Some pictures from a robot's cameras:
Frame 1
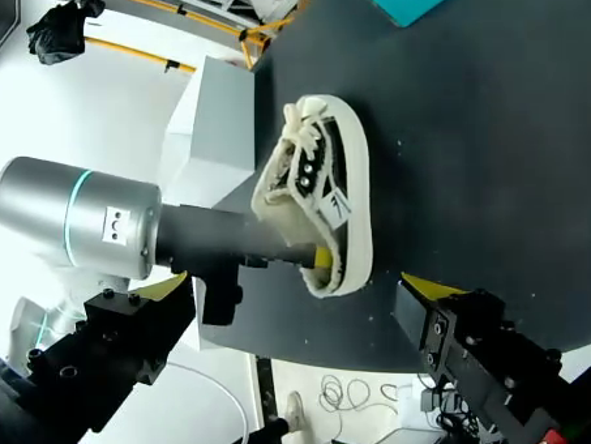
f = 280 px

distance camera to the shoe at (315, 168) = 293 mm.
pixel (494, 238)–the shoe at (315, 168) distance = 197 mm.
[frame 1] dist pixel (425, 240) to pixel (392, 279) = 57 mm.
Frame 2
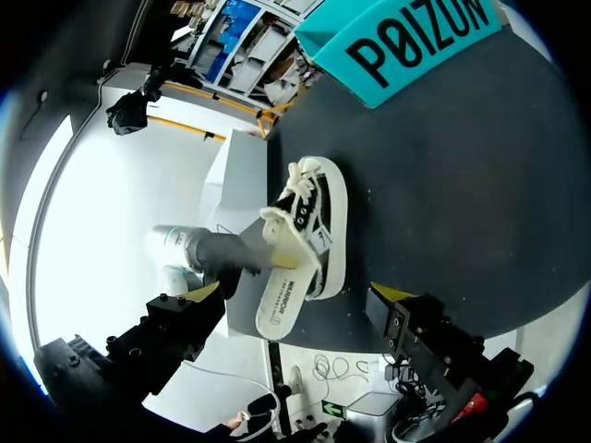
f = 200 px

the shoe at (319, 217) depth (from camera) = 302 mm.
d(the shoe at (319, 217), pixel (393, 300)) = 230 mm.
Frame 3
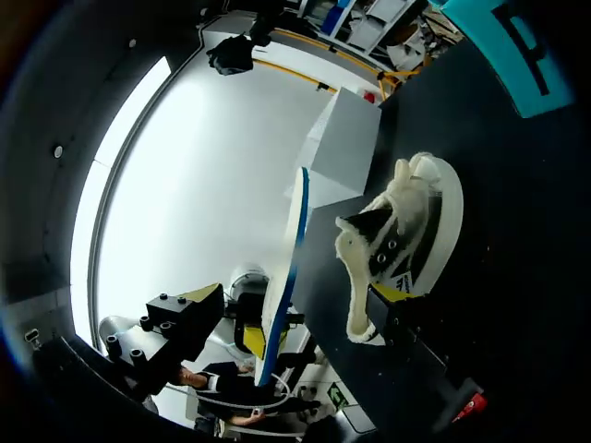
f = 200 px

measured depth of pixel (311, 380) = 1398 mm.
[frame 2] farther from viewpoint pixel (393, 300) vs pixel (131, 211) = Pixel (131, 211).
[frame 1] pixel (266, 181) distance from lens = 331 mm.
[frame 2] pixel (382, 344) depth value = 214 mm.
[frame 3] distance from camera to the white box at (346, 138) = 439 mm.
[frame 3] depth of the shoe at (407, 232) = 177 mm.
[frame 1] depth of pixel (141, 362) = 68 mm.
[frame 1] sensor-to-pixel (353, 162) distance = 308 mm.
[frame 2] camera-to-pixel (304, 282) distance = 274 mm.
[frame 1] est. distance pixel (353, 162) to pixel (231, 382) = 1799 mm.
